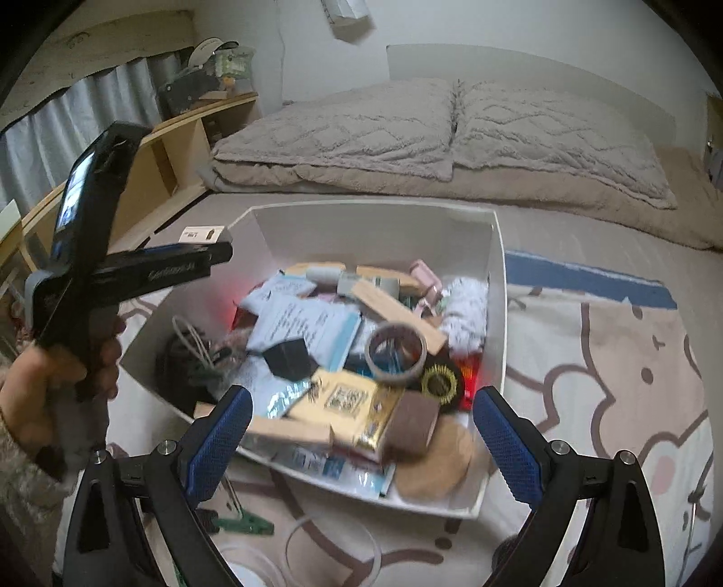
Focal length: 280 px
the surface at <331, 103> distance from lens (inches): 26.8
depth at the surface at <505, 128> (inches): 18.8
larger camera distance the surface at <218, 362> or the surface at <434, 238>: surface at <434, 238>
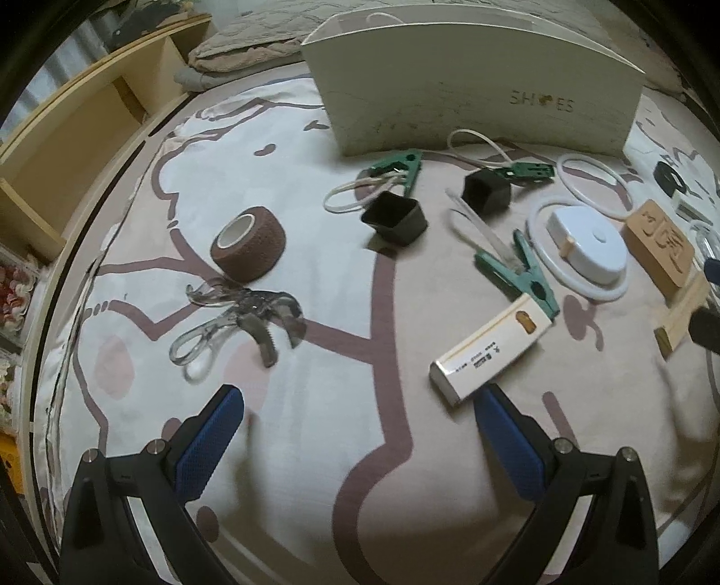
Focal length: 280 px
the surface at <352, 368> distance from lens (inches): 4.9
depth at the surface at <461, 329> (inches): 4.8
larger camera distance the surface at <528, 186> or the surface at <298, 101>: surface at <298, 101>
